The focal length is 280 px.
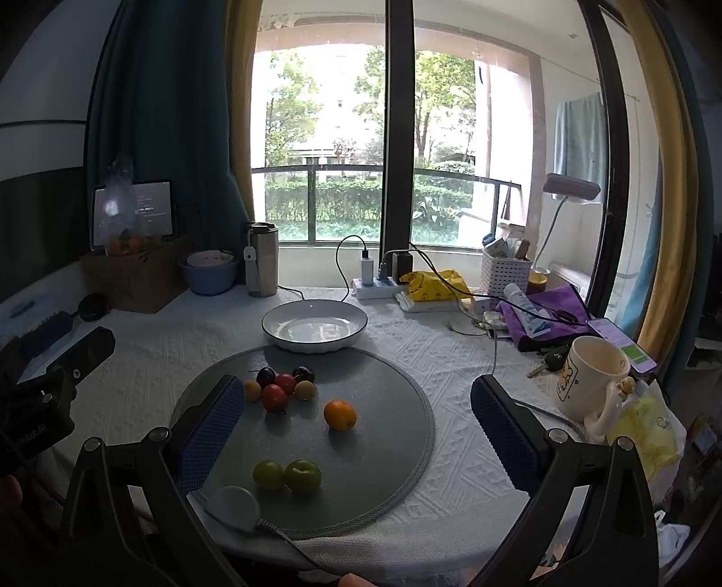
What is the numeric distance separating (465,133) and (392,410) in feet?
8.021

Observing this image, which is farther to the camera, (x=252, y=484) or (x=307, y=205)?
(x=307, y=205)

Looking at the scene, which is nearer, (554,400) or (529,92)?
(554,400)

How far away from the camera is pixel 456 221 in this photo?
7.043ft

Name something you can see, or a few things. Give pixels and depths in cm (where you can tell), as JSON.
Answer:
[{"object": "empty white plate", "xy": [314, 324], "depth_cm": 49.6}, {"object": "purple cloth", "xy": [575, 302], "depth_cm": 45.1}, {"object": "steel tumbler", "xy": [261, 260], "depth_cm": 58.2}, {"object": "cable", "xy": [234, 504]}, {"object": "round grey mat", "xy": [384, 434], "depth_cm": 27.3}, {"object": "orange", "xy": [340, 414], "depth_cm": 26.6}]

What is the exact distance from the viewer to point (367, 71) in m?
1.643

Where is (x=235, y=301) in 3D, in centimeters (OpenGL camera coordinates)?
(-27.4, -1.5, -58.6)

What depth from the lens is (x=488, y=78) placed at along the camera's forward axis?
1.706 metres

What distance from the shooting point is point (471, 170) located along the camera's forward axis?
205.7cm

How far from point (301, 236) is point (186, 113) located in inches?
65.45

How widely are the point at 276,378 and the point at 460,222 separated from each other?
2.182 meters

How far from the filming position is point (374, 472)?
0.740 ft

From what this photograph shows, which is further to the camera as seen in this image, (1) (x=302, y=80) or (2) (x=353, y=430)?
(1) (x=302, y=80)

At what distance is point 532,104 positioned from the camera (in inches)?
58.94

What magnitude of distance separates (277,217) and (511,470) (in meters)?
2.267

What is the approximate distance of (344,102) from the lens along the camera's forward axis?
5.816ft

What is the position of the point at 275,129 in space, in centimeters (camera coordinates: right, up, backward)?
(-65.2, 131.6, -186.1)

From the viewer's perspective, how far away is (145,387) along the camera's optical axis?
0.975 ft
